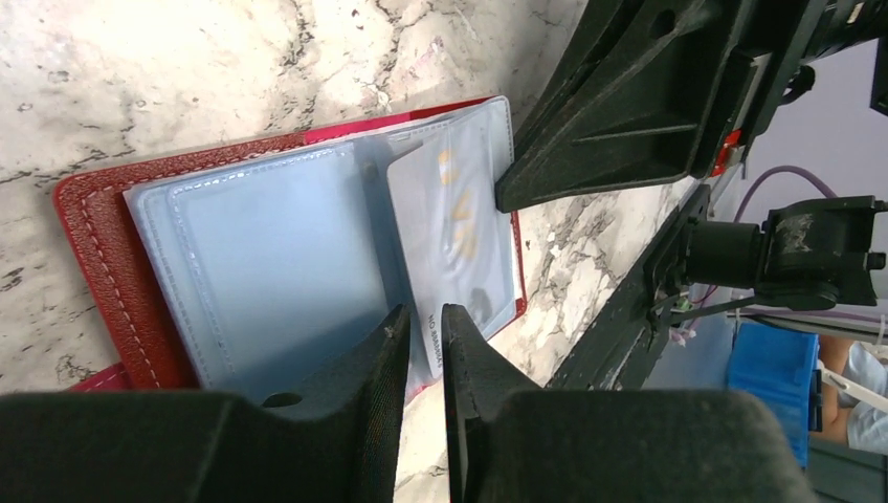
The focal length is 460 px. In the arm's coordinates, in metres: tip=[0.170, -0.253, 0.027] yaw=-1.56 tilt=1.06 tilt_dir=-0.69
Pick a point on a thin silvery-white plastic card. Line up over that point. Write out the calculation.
Thin silvery-white plastic card: pixel (454, 231)
Going straight down, the gripper lands at: (383, 303)
Gap right in the image ≈ 0.021 m
Gap up in the image ≈ 0.025 m
Image right, in the arm's axes = (cos(yaw), sin(yaw)) = (cos(-1.56), sin(-1.56)) = (0.011, -1.000)
Image up, in the arm's axes = (-sin(yaw), cos(yaw)) = (1.000, 0.011)
Move = gap right * image right + gap up * image up = 0.021 * (0.011, -1.000) + 0.025 * (1.000, 0.011) = (0.025, -0.021) m
Target = tip + move = (0.170, -0.253) + (0.025, -0.021) = (0.195, -0.274) m
Distance to move = sqrt(0.025^2 + (-0.021)^2) = 0.033 m
Lined up before the move (within 0.02 m)? 0.033 >= 0.02, so no
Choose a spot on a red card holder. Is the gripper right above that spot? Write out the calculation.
Red card holder: pixel (87, 198)
Going straight down, the gripper lands at: (383, 303)
Gap right in the image ≈ -0.083 m
Gap up in the image ≈ 0.038 m
Image right, in the arm's axes = (cos(yaw), sin(yaw)) = (cos(-1.56), sin(-1.56)) = (0.011, -1.000)
Image up, in the arm's axes = (-sin(yaw), cos(yaw)) = (1.000, 0.011)
Move = gap right * image right + gap up * image up = -0.083 * (0.011, -1.000) + 0.038 * (1.000, 0.011) = (0.037, 0.083) m
Target = tip + move = (0.170, -0.253) + (0.037, 0.083) = (0.207, -0.170) m
Distance to move = sqrt(0.037^2 + 0.083^2) = 0.091 m
Lined up (within 0.02 m)? 0.091 >= 0.02, so no
